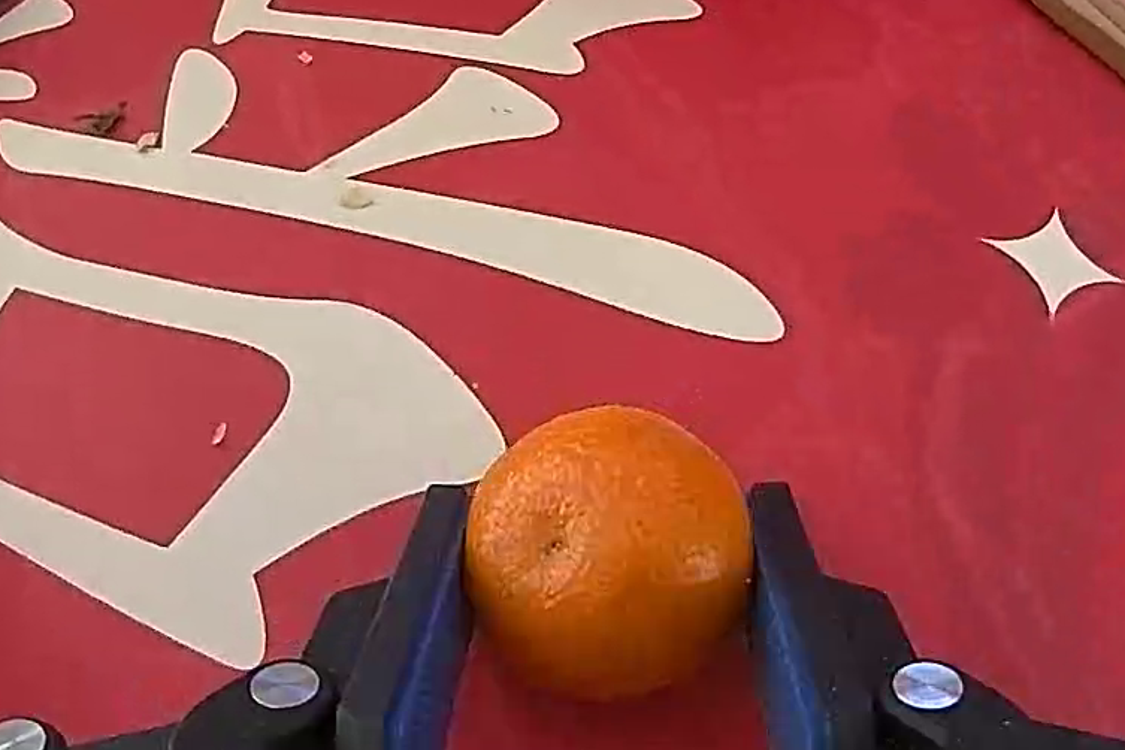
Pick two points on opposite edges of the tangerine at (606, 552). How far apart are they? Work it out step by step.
True span ≈ 3.4 cm
Opposite edges: (578, 411), (635, 696)
Apparent span = √((635 − 578)² + (696 − 411)²) = 291 px
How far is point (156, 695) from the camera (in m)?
0.11
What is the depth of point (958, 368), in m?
0.15
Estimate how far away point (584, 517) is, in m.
0.10
